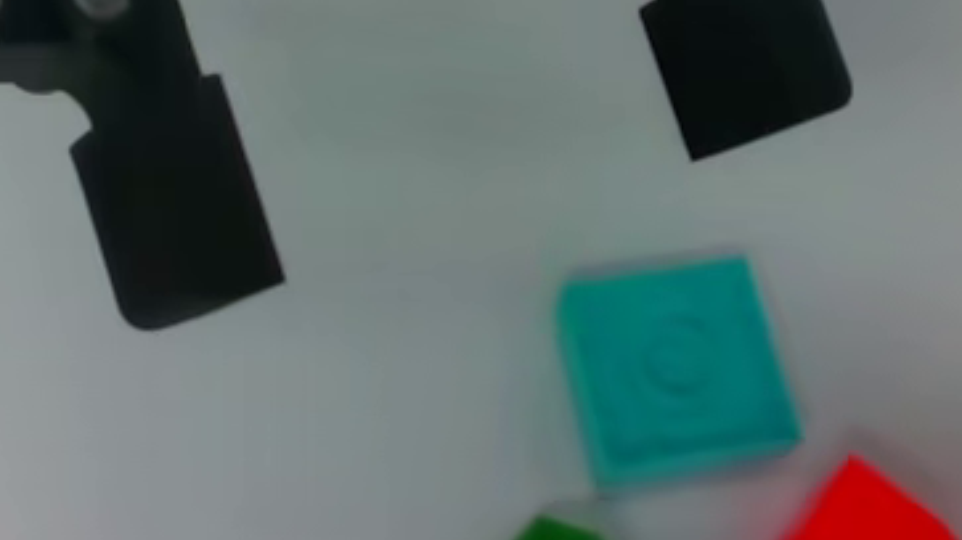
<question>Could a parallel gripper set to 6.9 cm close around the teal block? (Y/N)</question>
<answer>Y.</answer>
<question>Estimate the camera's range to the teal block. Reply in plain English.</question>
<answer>25.1 cm, roughly.</answer>
